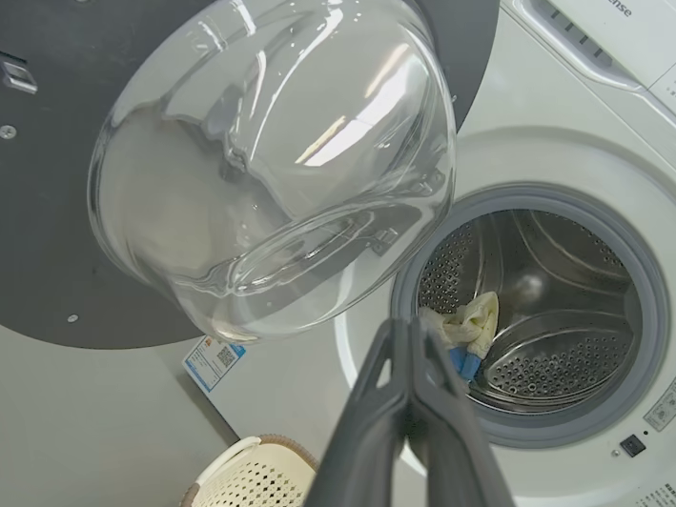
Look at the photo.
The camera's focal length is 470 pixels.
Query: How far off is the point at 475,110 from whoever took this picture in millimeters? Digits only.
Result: 539
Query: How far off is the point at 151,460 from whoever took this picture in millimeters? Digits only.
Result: 654
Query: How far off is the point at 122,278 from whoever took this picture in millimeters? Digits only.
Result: 365
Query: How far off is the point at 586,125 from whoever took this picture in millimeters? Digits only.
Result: 487
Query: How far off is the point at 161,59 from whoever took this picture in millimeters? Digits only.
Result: 242
